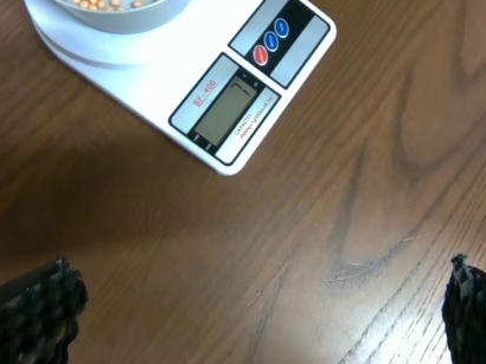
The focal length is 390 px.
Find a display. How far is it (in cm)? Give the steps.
Location: (215, 125)
Edge pixels: (205, 138), (247, 83)
Size in pixels = sqrt((247 - 205)^2 + (138 - 83)^2) = 69 px
True size: about 5.1 cm
Depth = focal length * true size / size in pixels = 390 * 5.1 / 69 = 28.8 cm
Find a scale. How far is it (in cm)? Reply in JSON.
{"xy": [208, 74], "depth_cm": 28.0}
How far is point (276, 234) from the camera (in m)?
0.282
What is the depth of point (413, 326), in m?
0.278
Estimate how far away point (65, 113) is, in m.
0.283
